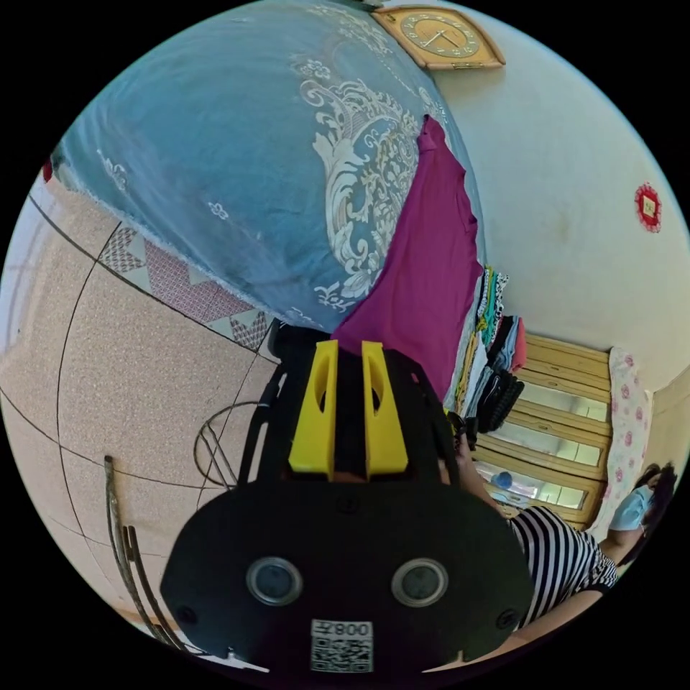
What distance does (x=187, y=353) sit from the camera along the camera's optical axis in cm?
48.9

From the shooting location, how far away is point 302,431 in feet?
0.236

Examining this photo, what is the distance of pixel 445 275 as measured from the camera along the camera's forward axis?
434mm

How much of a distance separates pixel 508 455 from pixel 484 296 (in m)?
1.346

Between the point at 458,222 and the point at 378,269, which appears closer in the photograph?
the point at 378,269

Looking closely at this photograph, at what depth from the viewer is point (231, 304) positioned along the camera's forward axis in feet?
1.829

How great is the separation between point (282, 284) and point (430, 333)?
1.029 ft

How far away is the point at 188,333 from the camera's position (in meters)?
0.481

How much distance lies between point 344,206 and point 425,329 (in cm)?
28.4

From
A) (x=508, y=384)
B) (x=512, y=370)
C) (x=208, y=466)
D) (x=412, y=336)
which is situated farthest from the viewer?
(x=512, y=370)

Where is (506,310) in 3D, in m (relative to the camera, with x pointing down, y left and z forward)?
(-0.347, -1.357, 1.391)

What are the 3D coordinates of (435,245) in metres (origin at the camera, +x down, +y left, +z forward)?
(-0.220, -0.182, 0.361)

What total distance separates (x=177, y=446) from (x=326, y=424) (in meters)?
0.775

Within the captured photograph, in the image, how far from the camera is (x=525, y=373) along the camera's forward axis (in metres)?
1.346

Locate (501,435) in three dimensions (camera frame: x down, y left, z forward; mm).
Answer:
(725, -1313, 1335)

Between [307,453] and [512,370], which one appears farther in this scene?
[512,370]

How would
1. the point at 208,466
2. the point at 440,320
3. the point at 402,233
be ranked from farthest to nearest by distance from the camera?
1. the point at 208,466
2. the point at 440,320
3. the point at 402,233

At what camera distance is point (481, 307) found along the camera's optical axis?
0.927 metres

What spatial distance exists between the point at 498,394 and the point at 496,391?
2.8 cm

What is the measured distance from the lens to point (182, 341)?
0.471 metres

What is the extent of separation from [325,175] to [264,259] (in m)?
0.102

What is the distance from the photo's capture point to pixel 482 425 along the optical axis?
1.057 m

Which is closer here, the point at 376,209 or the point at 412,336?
the point at 376,209
